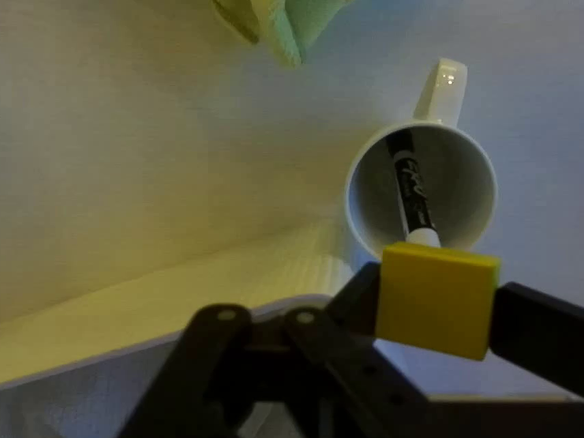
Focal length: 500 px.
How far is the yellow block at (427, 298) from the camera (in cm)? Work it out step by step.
True span ~ 3.2 cm
Edges: (379, 291), (491, 308)
Apparent span = sqrt((491 - 379)**2 + (308 - 291)**2) = 113 px
Distance from the camera = focal length * true span / apparent span = 500 * 3.2 / 113 = 14.2 cm
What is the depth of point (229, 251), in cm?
38.6
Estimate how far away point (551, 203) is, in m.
0.374
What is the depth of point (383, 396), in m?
0.088
